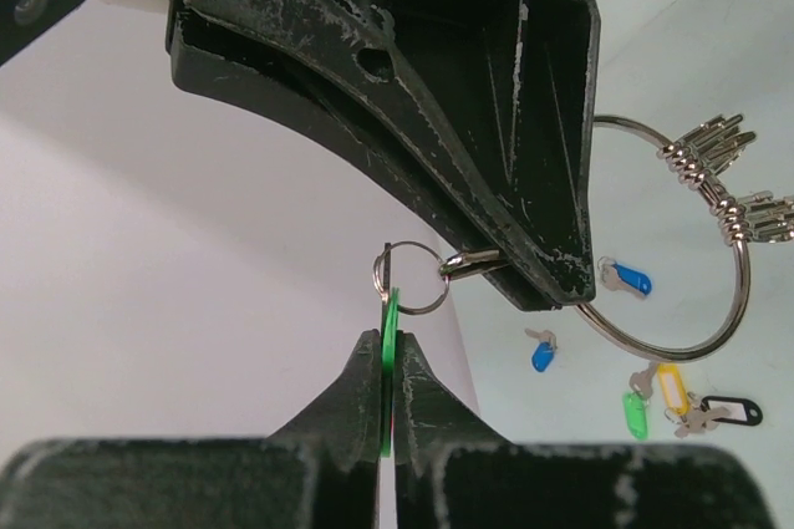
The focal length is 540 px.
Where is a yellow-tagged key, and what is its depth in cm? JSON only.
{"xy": [677, 402], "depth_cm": 46.6}
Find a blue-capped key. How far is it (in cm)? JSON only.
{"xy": [622, 278], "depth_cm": 49.6}
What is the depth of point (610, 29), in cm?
45.9
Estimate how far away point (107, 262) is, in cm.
63.8
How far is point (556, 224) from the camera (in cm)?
13.9
